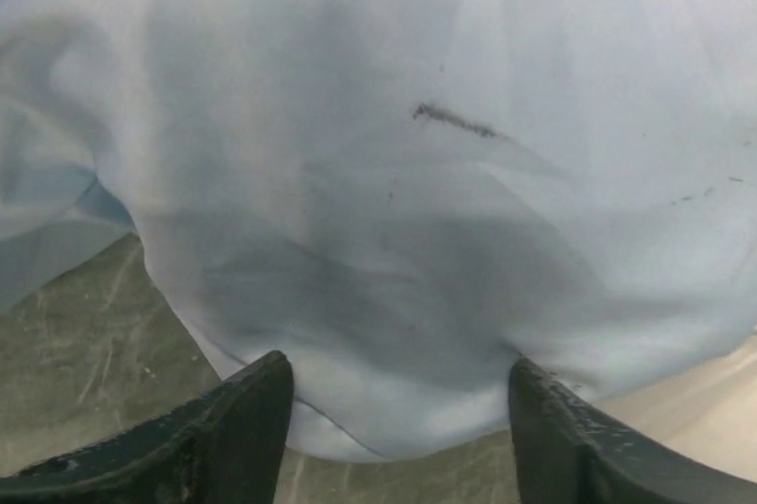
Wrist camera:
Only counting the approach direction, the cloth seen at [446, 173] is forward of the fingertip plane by 0.5 in.
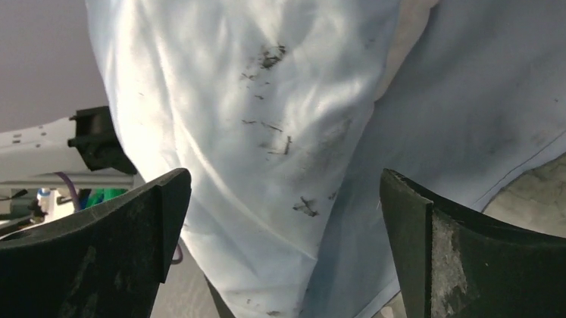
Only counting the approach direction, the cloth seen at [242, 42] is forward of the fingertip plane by 1.7 in.
